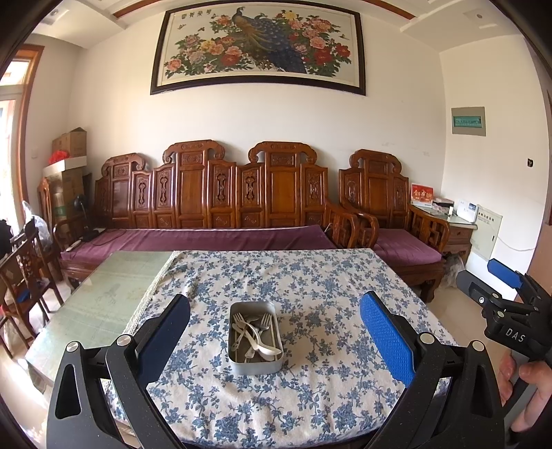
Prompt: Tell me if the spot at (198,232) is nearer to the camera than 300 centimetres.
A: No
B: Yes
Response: B

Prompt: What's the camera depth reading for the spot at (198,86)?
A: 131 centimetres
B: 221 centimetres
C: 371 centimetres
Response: A

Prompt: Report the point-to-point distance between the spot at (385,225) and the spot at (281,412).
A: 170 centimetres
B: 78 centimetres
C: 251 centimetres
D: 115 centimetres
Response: A

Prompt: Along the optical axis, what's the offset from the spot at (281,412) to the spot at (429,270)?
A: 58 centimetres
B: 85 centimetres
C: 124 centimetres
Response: B

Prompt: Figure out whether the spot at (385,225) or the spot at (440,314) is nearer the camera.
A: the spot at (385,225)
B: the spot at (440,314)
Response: B

